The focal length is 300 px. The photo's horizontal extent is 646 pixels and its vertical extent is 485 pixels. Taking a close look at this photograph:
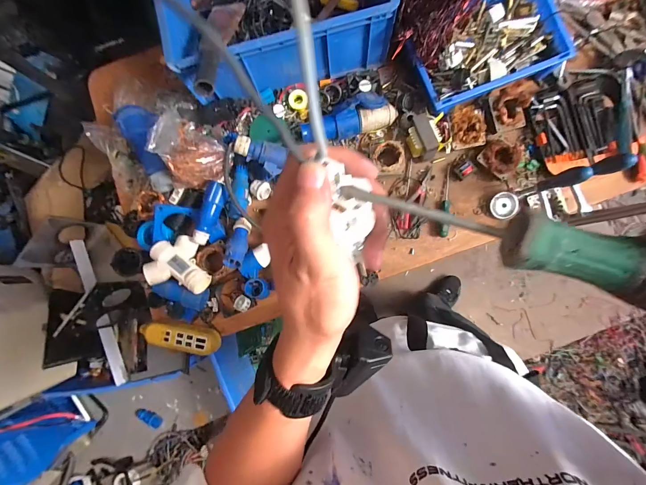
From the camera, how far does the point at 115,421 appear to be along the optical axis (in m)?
1.427

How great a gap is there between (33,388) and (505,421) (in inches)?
51.51

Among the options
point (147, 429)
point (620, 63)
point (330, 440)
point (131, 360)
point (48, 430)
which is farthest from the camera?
point (147, 429)

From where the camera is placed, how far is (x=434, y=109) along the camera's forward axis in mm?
678

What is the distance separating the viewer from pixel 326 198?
0.466 feet

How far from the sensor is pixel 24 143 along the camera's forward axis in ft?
4.030

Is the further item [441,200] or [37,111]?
[37,111]

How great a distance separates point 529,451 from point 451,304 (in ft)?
3.772

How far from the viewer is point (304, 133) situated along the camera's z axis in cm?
69.1

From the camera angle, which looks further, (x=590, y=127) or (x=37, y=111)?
(x=37, y=111)

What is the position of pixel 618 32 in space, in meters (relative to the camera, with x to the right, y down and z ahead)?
(0.719, -0.511, 0.729)

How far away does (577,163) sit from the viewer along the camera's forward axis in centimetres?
69.7

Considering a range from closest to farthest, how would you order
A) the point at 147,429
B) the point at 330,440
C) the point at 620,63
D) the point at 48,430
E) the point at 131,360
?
the point at 330,440 < the point at 620,63 < the point at 131,360 < the point at 48,430 < the point at 147,429

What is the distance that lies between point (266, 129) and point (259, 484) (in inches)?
28.26

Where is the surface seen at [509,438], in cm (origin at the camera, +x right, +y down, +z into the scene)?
(15.8, 16.6, 25.3)

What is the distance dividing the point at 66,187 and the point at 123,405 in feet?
3.419

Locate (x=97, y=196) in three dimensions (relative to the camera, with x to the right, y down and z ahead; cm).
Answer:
(-83.6, -16.9, 111.0)

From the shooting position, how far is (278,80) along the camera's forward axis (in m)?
0.719

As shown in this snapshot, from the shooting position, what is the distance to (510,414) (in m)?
0.280

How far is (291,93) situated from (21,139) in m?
1.232

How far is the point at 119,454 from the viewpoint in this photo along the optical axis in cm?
142.1

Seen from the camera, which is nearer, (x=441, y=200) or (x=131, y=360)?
(x=441, y=200)

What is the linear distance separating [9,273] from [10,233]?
0.189m
